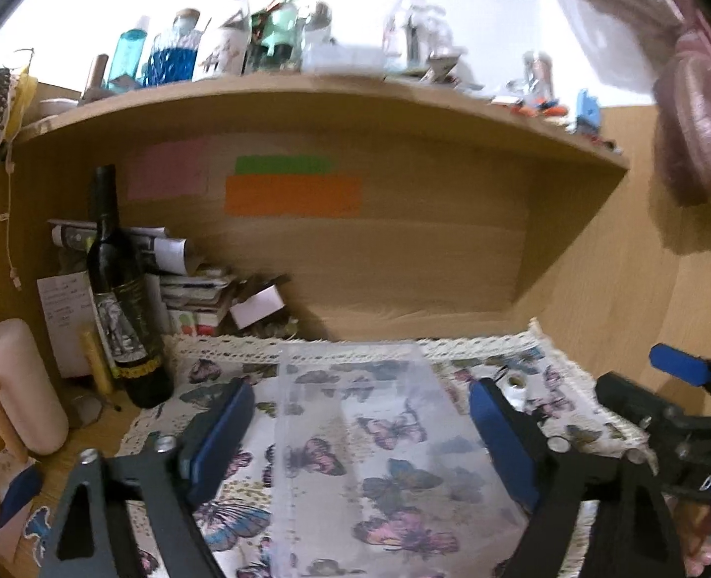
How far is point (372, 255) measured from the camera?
0.48 metres

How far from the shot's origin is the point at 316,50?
0.17 metres

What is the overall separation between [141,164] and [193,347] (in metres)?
0.31

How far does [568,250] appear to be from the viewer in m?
0.39

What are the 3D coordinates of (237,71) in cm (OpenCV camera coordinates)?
(-11.0, -20.2, 21.3)

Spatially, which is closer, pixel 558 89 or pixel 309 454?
pixel 309 454

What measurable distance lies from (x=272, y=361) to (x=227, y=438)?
32.1 centimetres

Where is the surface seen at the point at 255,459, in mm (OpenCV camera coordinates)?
(-99, 166, 251)

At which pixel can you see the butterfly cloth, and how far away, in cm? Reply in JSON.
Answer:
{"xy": [244, 520], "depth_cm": 18.5}

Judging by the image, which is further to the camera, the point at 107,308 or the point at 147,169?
the point at 147,169

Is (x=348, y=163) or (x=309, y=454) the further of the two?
(x=348, y=163)

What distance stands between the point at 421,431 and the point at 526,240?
40.4 centimetres

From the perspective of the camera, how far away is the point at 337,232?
463 millimetres

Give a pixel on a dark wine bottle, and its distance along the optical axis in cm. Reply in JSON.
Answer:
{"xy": [120, 302], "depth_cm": 25.4}

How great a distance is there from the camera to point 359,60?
0.18m

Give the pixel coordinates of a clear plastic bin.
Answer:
[363, 450]

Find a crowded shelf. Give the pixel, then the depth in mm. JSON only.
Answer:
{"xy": [313, 84], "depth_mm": 196}

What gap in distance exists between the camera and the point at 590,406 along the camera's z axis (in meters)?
0.32

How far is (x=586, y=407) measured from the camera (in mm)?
320

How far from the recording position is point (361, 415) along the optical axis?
0.33 metres

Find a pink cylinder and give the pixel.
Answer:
[16, 386]

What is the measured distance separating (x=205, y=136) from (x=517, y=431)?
491 millimetres
